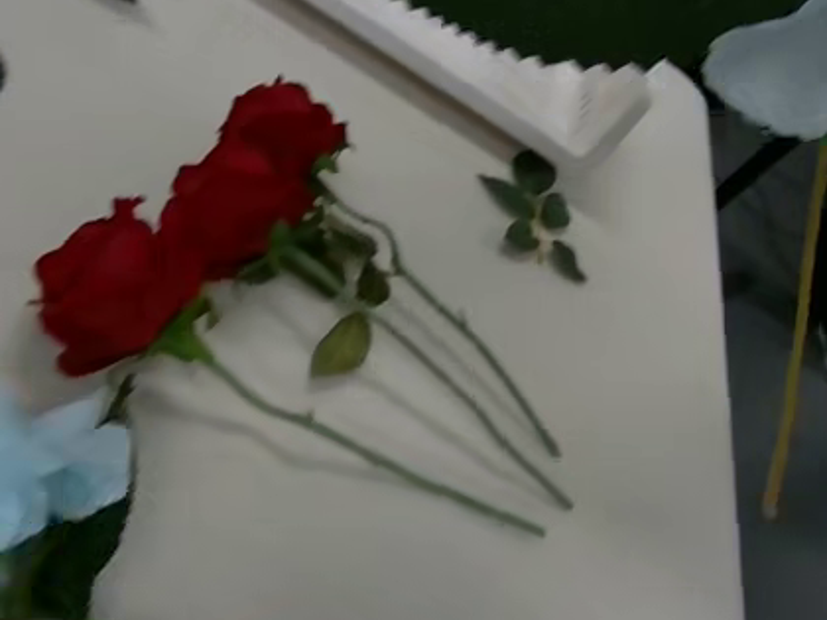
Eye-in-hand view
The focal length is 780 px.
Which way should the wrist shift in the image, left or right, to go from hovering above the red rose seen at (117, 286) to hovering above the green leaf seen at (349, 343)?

right

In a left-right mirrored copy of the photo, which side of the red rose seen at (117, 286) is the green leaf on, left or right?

left

